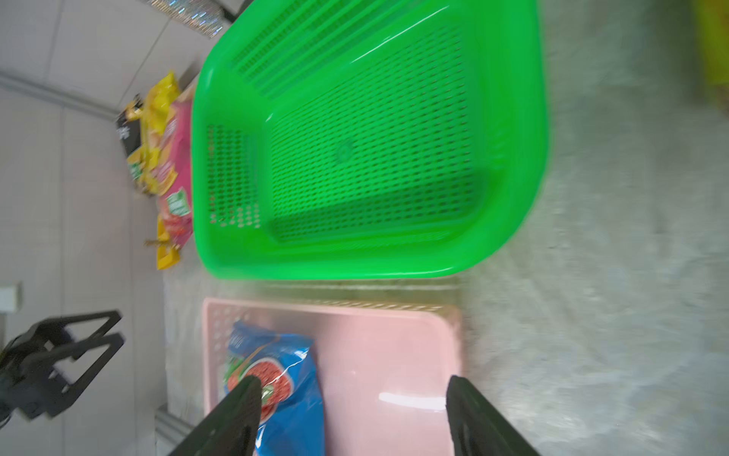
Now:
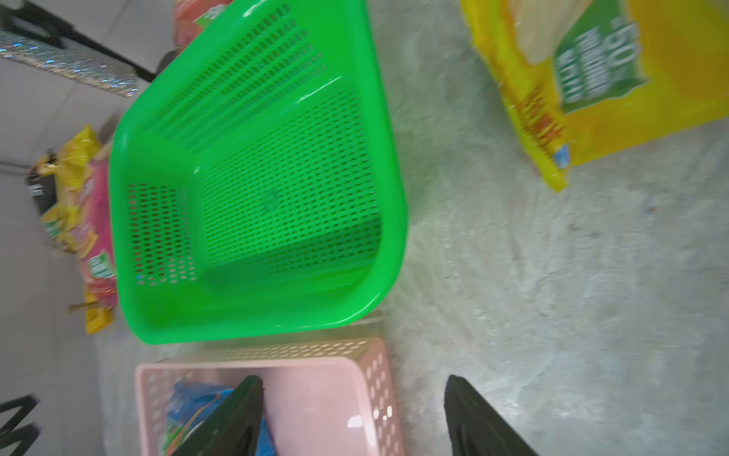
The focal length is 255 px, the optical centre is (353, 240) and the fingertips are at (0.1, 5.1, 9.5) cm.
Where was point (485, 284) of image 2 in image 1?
[606, 260]
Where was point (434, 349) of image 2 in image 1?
[522, 327]
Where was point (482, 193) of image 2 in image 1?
[620, 149]
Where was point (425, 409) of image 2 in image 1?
[500, 389]
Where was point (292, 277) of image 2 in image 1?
[359, 232]
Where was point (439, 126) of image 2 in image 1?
[570, 64]
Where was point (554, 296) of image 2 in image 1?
[711, 284]
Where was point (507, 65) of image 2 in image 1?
out of view
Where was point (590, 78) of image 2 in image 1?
out of view
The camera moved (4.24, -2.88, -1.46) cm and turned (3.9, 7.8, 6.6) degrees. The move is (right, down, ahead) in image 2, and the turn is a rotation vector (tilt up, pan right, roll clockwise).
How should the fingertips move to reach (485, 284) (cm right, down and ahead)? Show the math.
Same point in image 1: (606, 260)
Lens distortion: small
With the camera's turn undone = (606, 260) rotated by (-3.9, -7.8, -6.6) degrees = (547, 250)
Disparity in x = 547 - 485 = 62 px
Pixels from centre = 547 - 353 = 194 px
Depth = (focal length · move right - pixels from centre · move ahead) / disparity = (255 · 4.24 - 194 · (-1.46)) / 62 = (1081.2 - (-283.24)) / 62 = 1364.44 / 62 = 22.0 cm
Right of the camera ≈ 11.4 cm
Down from the camera ≈ 3.5 cm
Offset = (right, down, depth) - fingertips = (11.4, 3.5, 22.0) - (0.1, 5.1, 9.5) = (11.3, -1.6, 12.5) cm
If I closed now, would that point be between the fingertips? no
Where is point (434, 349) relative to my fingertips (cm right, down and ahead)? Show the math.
Same point in image 1: (522, 327)
Lens distortion: small
With the camera's turn undone = (522, 327) rotated by (-3.9, -7.8, -6.6) degrees = (488, 322)
Disparity in x = 488 - 434 = 54 px
Pixels from centre = 488 - 353 = 135 px
Depth = (focal length · move right - pixels from centre · move ahead) / disparity = (255 · 4.24 - 135 · (-1.46)) / 54 = (1081.2 - (-197.1)) / 54 = 1278.3 / 54 = 23.7 cm
Right of the camera ≈ 7.5 cm
Down from the camera ≈ 9.3 cm
Offset = (right, down, depth) - fingertips = (7.5, 9.3, 23.7) - (0.1, 5.1, 9.5) = (7.4, 4.2, 14.2) cm
If I closed now, would that point be between the fingertips? no
